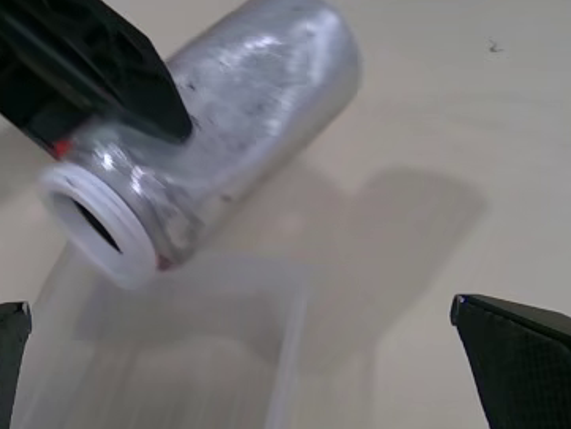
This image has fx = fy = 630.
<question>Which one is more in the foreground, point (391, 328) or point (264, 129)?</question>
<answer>Point (264, 129) is the nearer one.</answer>
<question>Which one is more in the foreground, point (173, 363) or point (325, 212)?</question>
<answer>Point (173, 363) is the nearer one.</answer>
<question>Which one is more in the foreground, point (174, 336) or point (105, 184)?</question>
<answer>Point (105, 184) is the nearer one.</answer>
